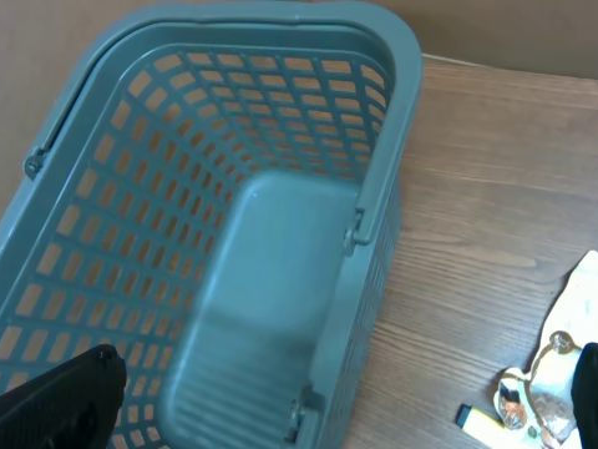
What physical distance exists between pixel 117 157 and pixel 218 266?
21.4 cm

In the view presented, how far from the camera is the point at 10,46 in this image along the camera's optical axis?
39.7 cm

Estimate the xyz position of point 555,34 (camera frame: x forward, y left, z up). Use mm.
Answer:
(463, -312, 232)

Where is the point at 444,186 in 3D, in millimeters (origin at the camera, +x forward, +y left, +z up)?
(505, -187, 49)

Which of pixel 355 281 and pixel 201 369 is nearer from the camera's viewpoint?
pixel 355 281

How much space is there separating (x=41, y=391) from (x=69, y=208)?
0.338 metres

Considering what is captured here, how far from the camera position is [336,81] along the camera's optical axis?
35.7 cm

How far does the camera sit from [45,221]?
347 mm

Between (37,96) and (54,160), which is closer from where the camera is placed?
(54,160)

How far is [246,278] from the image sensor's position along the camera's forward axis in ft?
1.792

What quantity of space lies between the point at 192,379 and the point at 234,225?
0.207m

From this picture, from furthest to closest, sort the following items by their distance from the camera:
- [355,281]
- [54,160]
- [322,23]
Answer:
[54,160]
[322,23]
[355,281]

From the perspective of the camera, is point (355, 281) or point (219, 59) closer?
point (355, 281)

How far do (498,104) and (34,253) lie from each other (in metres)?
0.541

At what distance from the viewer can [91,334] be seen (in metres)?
0.408

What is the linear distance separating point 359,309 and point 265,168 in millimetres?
377

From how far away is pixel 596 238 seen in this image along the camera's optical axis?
42.0 cm

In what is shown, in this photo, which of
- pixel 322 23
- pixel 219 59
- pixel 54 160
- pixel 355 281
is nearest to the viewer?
pixel 355 281

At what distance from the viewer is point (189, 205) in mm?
503

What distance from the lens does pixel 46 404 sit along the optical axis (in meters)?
0.064

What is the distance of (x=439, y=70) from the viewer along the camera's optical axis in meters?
0.566

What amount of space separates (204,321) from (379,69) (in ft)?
1.295

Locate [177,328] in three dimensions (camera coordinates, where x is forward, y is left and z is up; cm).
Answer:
(52.6, 15.2, -13.2)
